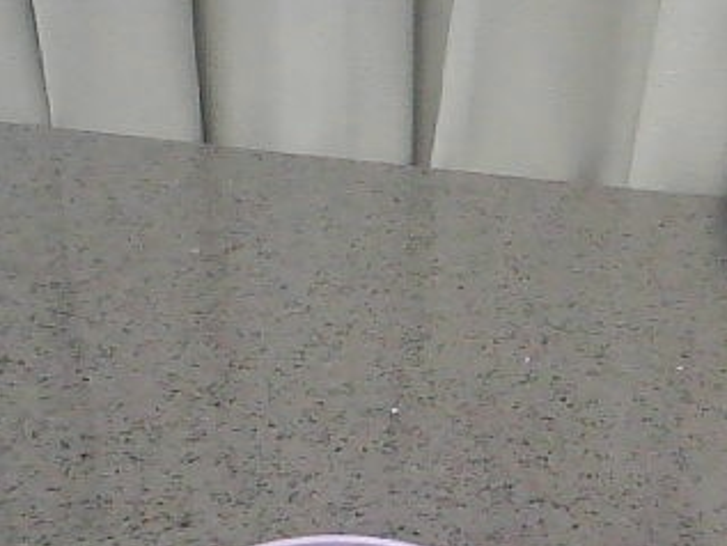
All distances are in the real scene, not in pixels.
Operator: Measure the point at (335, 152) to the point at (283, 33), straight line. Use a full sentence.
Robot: The Euclidean distance from the point at (335, 152) to the point at (283, 33) measures 7.7 centimeters.
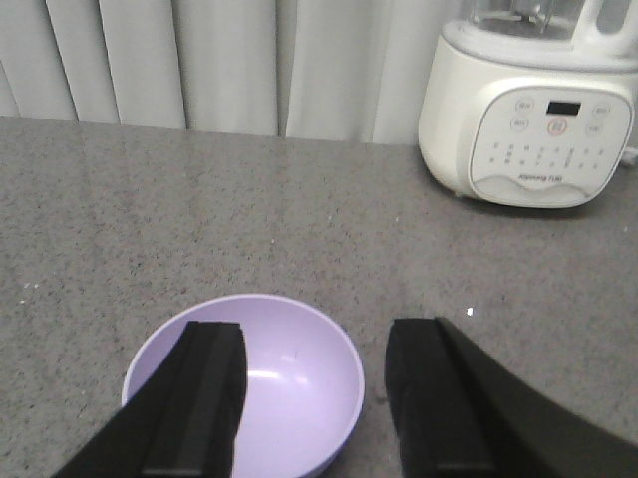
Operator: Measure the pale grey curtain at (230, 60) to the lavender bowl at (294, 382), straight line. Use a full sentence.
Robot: The Euclidean distance from the pale grey curtain at (230, 60) to the lavender bowl at (294, 382) measures 47.3 centimeters.
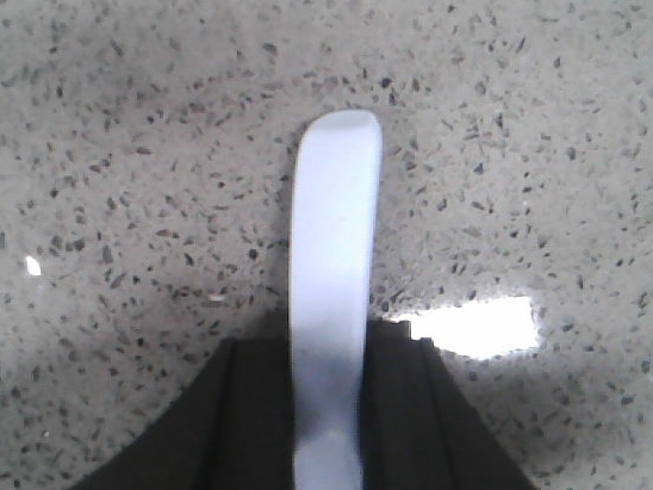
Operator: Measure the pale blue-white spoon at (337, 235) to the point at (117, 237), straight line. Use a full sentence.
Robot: The Euclidean distance from the pale blue-white spoon at (337, 235) to the point at (117, 237) measures 5.3 centimeters.
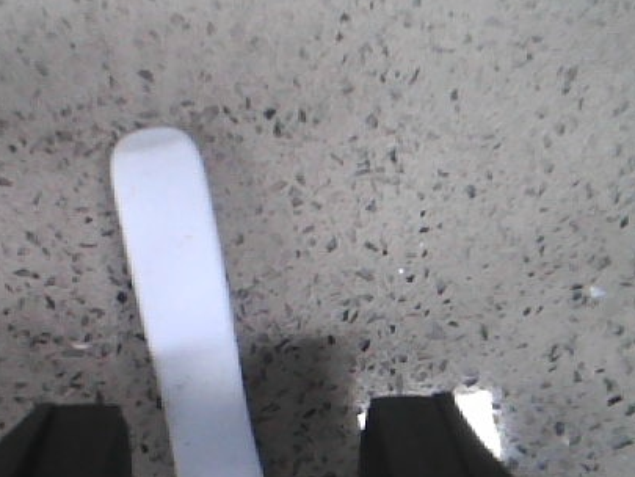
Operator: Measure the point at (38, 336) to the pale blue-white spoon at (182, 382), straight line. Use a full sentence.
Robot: The Euclidean distance from the point at (38, 336) to the pale blue-white spoon at (182, 382) measures 3.4 centimeters.
